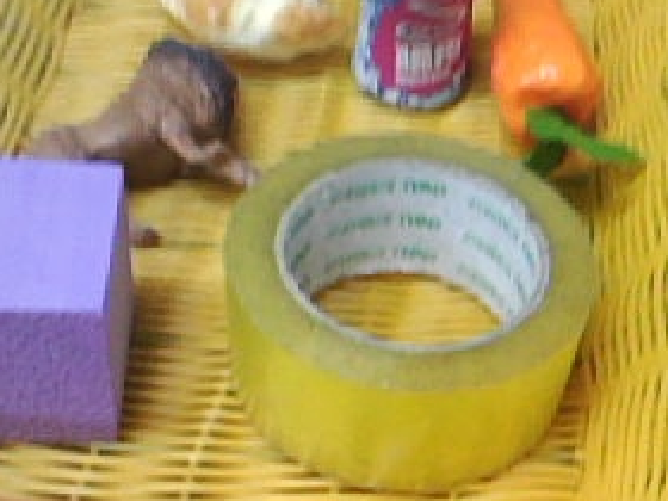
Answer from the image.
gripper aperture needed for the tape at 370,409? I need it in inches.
4.0 in

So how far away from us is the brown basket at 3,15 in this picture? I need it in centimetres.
45.1 cm

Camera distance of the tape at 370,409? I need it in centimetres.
31.8 cm

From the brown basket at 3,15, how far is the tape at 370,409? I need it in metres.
0.245 m

